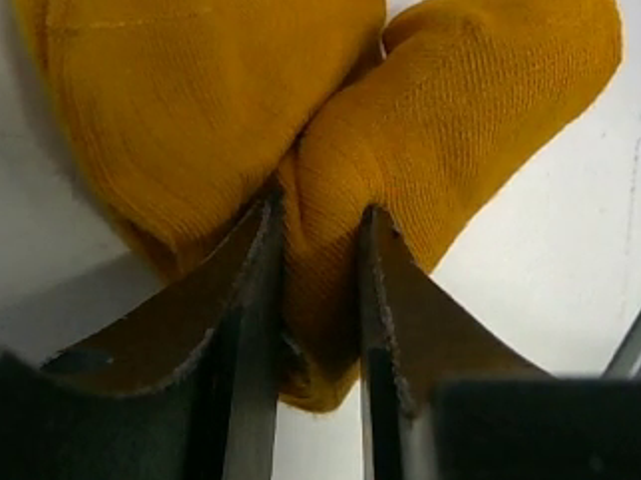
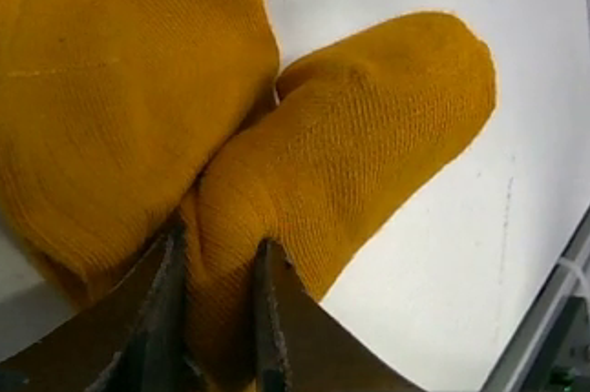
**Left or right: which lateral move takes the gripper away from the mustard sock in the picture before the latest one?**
left

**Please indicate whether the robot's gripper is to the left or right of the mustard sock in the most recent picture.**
left

